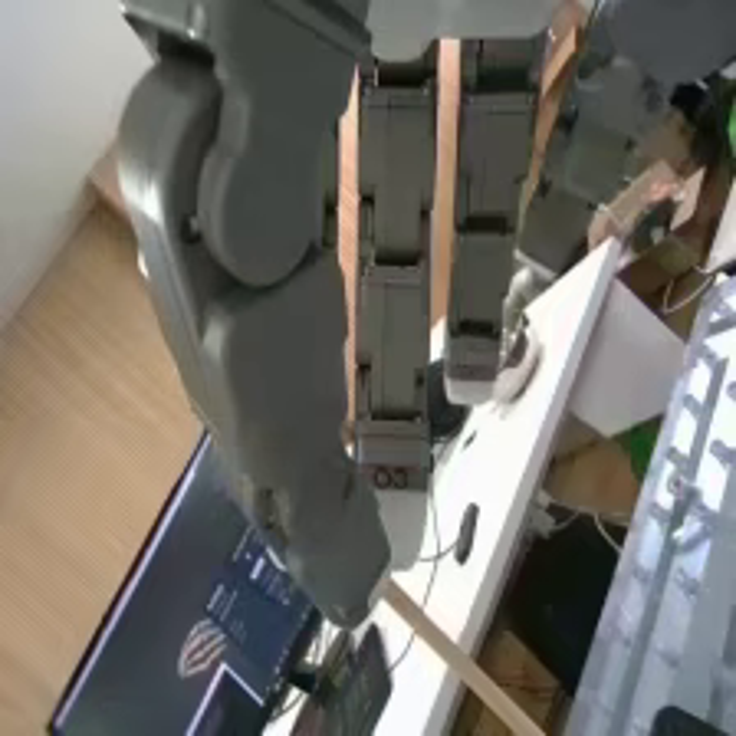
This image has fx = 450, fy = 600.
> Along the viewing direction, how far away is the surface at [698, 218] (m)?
about 1.739 meters
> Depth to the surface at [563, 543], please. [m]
about 0.883 meters
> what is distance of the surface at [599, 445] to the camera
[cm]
about 194.3 centimeters
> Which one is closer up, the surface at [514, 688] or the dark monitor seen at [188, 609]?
the dark monitor seen at [188, 609]
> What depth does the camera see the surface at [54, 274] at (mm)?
about 2510 millimeters
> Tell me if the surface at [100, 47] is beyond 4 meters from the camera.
no
